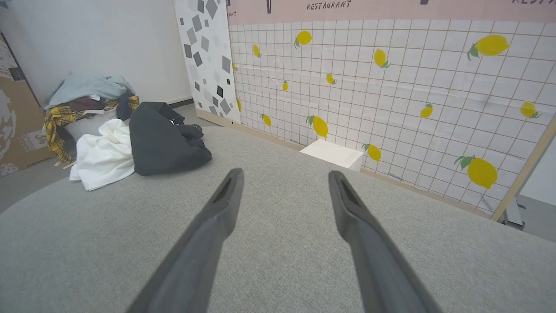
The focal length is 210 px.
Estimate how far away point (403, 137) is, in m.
0.77
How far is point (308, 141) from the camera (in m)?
1.06
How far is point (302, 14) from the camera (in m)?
0.83
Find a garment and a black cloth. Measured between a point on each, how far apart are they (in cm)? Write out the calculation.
Garment: at (103, 166), depth ≈ 36.9 cm
Black cloth: at (168, 149), depth ≈ 37.4 cm
Gap across the image ≈ 12.1 cm
Depth gap = 37.4 − 36.9 = 0.5 cm
Distance = √(gap across the image² + depth gap²) = √(12.1² + 0.5²) = 12.1 cm
